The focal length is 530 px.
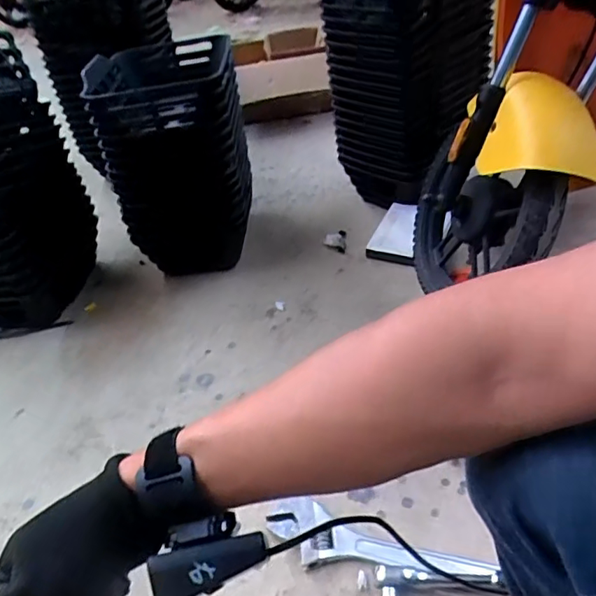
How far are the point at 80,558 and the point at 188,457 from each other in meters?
0.088

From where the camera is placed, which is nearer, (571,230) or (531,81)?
(531,81)

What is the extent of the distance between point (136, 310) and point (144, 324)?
0.189ft

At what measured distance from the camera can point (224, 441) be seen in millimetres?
299

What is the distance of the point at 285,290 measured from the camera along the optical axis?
1119 millimetres

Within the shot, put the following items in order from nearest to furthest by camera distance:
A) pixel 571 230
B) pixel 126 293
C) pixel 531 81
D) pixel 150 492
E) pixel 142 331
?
pixel 150 492 → pixel 531 81 → pixel 142 331 → pixel 126 293 → pixel 571 230

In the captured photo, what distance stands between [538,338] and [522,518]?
4.48 inches

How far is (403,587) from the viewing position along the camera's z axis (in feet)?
2.105

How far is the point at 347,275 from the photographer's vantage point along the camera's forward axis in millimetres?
1220

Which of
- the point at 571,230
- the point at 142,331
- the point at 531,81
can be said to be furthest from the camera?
the point at 571,230

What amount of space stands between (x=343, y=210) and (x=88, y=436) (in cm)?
85.8

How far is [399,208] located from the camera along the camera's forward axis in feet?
4.319

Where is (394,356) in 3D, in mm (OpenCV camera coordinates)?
(48, 29, 263)

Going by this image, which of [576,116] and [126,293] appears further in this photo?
[126,293]

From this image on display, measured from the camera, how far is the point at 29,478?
33.62 inches

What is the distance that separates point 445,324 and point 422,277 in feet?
2.719

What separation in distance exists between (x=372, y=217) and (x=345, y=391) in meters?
1.177

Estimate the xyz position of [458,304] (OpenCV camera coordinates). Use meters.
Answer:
(0.077, 0.003, 0.257)

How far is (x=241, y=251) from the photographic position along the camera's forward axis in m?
1.188

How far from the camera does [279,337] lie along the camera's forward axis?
3.376 ft

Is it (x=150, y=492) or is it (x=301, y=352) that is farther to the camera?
(x=301, y=352)

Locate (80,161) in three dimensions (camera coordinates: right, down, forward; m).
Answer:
(-0.633, -0.398, 1.547)

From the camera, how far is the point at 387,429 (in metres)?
0.271
